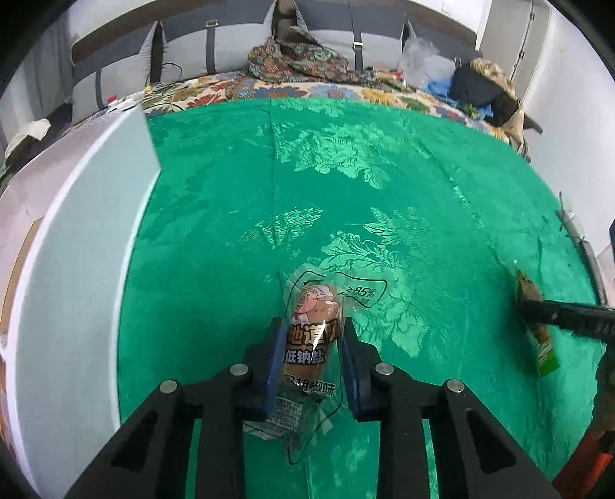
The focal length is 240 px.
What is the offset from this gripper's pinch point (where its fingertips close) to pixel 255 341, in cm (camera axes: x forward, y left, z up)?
(2.1, 3.7, -1.8)

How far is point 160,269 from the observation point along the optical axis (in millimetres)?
172

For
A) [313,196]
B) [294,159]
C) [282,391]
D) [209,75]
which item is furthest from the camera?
[209,75]

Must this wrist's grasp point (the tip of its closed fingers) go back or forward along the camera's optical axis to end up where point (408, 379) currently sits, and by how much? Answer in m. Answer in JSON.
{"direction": "back", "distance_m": 0.059}

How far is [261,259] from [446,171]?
294 millimetres

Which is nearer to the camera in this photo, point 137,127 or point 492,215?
point 137,127

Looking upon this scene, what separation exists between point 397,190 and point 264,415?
25.3 centimetres

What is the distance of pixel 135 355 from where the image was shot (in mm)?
132

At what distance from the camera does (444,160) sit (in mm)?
307

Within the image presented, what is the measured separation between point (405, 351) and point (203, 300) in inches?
6.04

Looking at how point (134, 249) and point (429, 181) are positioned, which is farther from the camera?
point (429, 181)

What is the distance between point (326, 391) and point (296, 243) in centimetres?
12.1

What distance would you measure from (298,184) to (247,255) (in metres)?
0.099

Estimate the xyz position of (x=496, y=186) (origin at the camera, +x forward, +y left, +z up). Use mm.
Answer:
(298, -320, 134)

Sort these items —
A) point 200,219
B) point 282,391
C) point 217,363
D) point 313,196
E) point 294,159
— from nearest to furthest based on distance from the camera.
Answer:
point 282,391 < point 217,363 < point 200,219 < point 313,196 < point 294,159

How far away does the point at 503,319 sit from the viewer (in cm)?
17.2

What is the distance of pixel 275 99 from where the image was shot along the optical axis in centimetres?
37.0

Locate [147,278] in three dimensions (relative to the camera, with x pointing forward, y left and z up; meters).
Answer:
(0.166, 0.138, -0.012)

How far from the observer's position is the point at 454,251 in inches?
8.25

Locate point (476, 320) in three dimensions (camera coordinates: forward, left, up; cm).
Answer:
(17.0, -14.7, -5.0)

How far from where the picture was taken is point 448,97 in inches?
32.37

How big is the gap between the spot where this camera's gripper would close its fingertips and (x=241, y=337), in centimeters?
5.4

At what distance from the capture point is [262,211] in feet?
0.698

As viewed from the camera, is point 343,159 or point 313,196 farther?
point 343,159

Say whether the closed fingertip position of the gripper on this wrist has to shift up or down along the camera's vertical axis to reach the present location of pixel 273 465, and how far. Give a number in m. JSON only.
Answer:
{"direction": "down", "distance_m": 0.092}

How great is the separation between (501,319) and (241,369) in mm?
233

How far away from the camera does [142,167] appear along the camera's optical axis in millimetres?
190
